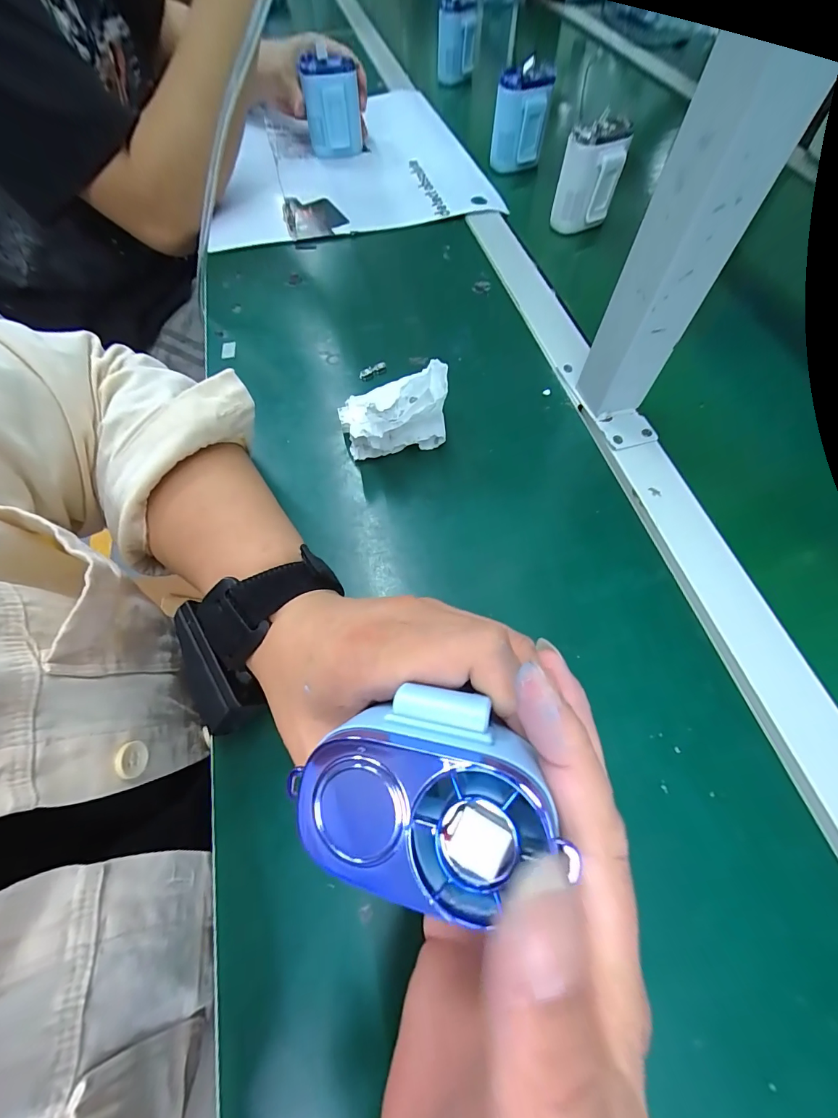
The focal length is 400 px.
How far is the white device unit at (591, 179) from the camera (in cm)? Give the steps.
Edges: (607, 109), (572, 235)
True size ≈ 13.6 cm
Size in the image = sqrt((607 - 572)^2 + (235 - 109)^2) = 131 px
Depth = focal length * true size / size in the image = 400 * 13.6 / 131 = 41.5 cm
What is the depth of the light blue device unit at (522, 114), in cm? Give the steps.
Edges: (532, 54), (508, 173)
True size ≈ 14.4 cm
Size in the image = sqrt((532 - 508)^2 + (173 - 54)^2) = 121 px
Depth = focal length * true size / size in the image = 400 * 14.4 / 121 = 47.6 cm
